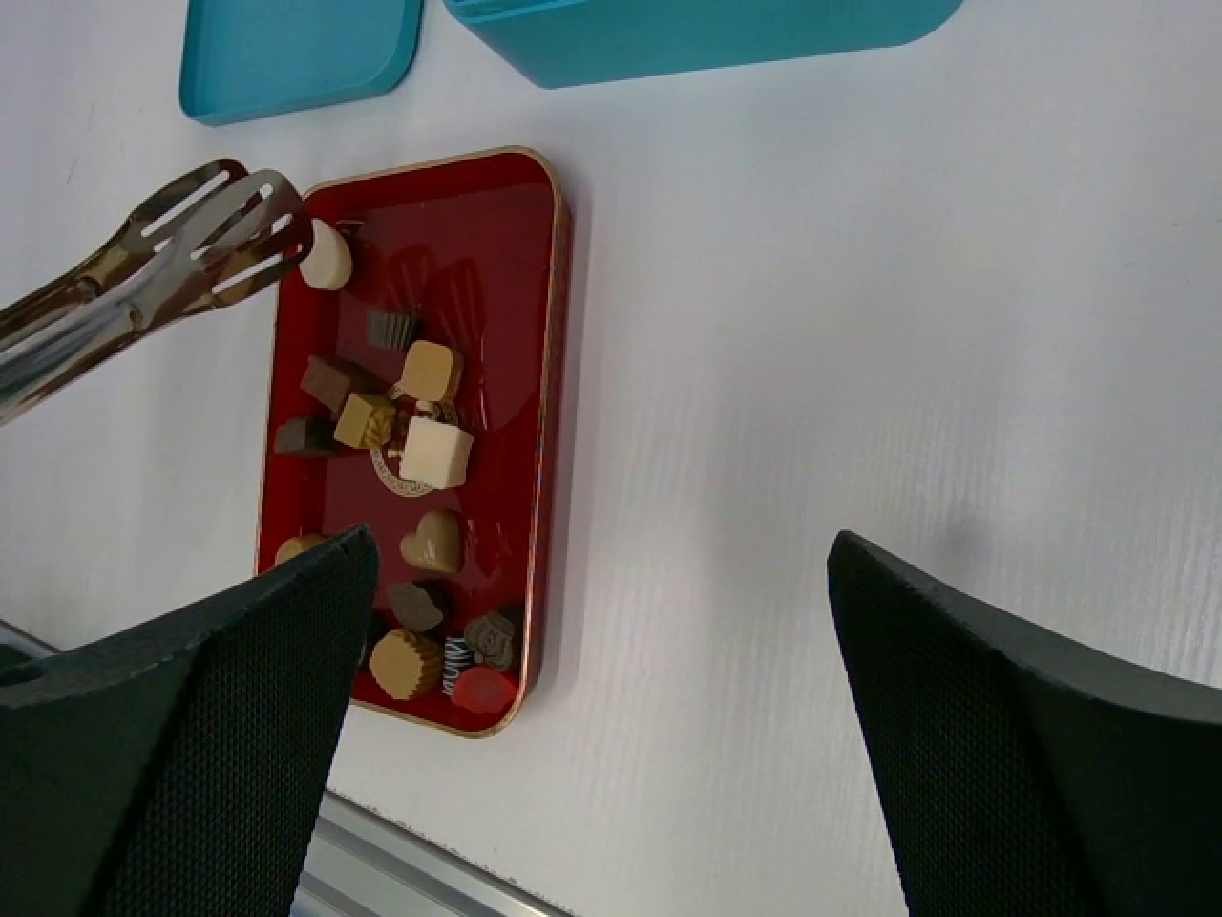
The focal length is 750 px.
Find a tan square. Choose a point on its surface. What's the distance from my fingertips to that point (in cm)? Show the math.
Where the fingertips would meet: at (599, 548), depth ≈ 14.9 cm
Tan square: at (430, 367), depth ≈ 32.6 cm
Ahead = object depth - fingertip depth = 32.6 - 14.9 = 17.7 cm
Right of the fingertips ≈ -7.7 cm
Down from the fingertips ≈ -5.7 cm
Straight-line distance = √(ahead² + right² + down²) = √(17.7² + (-7.7)² + (-5.7)²) = 20.1 cm
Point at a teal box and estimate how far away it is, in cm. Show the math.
Pixel: (566, 42)
Opposite edges: (485, 43), (904, 43)
Size in pixels = 904 - 485 = 419 px
True size ≈ 15.2 cm
Depth = focal length × true size / size in pixels = 750 × 15.2 / 419 = 27.2 cm
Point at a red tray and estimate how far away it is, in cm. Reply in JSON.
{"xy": [461, 239], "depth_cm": 33.6}
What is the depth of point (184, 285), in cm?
27.3
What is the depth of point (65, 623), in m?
0.492
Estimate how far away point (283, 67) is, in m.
0.408
